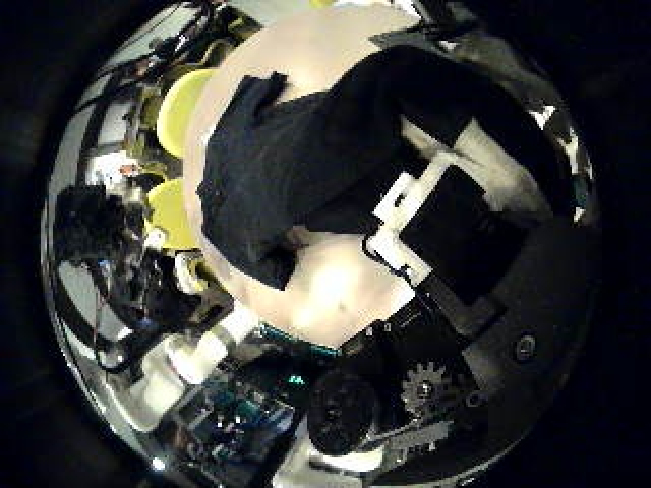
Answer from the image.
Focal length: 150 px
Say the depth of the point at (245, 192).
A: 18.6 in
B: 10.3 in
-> B
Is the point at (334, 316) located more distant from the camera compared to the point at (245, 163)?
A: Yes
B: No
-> A
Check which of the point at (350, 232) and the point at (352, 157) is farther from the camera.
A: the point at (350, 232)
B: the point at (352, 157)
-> A
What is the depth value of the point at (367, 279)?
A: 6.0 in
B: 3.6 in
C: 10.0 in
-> C
